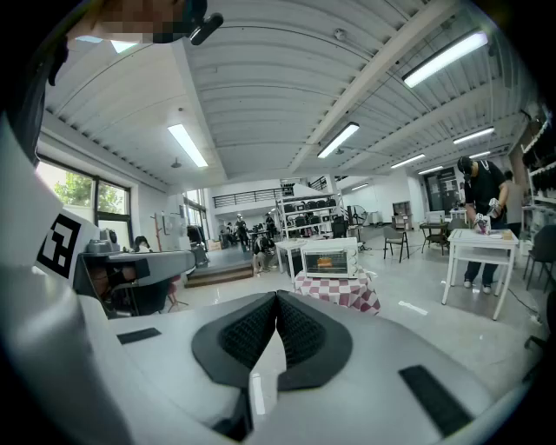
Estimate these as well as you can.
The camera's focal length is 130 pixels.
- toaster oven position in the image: x=328, y=258
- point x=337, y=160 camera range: 3.58 metres
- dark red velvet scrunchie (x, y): Not in this picture
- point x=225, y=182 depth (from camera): 3.40 metres
